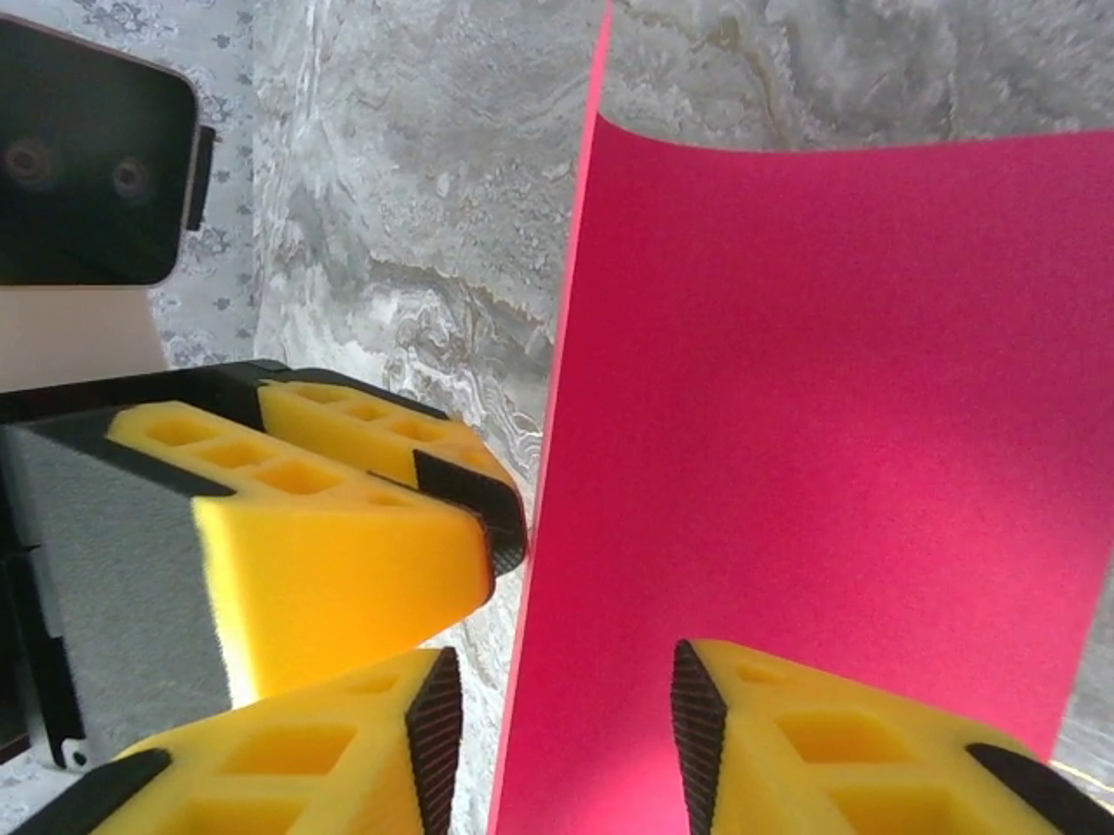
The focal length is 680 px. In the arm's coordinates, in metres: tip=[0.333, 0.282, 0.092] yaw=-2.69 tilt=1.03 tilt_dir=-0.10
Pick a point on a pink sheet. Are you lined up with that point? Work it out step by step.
Pink sheet: at (829, 456)
Where the gripper would land if lowered straight down: (867, 594)
Error right in the image: about -0.006 m
Error up in the image: about 0.027 m
Image right, in the arm's axes = (cos(yaw), sin(yaw)) = (cos(-2.69), sin(-2.69)) = (-0.900, -0.436)
Image up, in the arm's axes = (-sin(yaw), cos(yaw)) = (0.436, -0.900)
Move = error right * image right + error up * image up = -0.006 * (-0.900, -0.436) + 0.027 * (0.436, -0.900) = (0.017, -0.022) m
New position = tip + move = (0.333, 0.282) + (0.017, -0.022) = (0.350, 0.260) m
Length of the move = sqrt(0.017^2 + (-0.022)^2) = 0.028 m
Lined up (within 0.02 m)? 0.028 >= 0.02, so no
